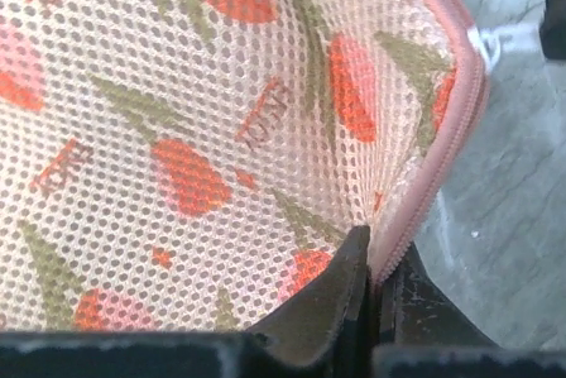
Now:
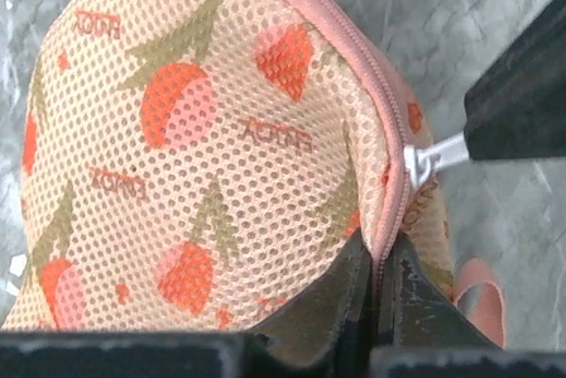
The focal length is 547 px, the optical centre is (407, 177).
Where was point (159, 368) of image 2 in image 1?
on the gripper
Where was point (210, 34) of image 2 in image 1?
out of view
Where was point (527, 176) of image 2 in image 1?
out of view
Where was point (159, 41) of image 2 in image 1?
out of view
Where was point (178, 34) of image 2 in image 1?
out of view
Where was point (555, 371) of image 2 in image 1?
on the gripper
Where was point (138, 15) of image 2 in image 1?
out of view
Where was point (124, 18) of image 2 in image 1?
out of view
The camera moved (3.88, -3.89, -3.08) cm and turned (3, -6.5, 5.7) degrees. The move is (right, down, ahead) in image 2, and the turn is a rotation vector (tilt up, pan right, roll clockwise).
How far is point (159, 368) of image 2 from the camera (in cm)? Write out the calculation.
Same point in image 1: it moves with the camera, so can't triangulate
Depth by eye ≈ 3.3 cm
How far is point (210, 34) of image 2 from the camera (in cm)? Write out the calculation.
Same point in image 1: out of view, so can't triangulate
Depth by eye ≈ 14.1 cm
